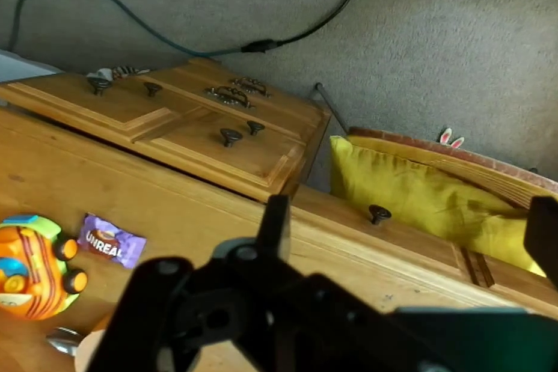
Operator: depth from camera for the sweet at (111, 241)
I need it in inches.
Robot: 19.5 in.
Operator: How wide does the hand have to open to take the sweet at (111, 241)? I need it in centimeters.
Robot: 3.5 cm.
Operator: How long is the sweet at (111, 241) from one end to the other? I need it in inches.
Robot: 2.8 in.
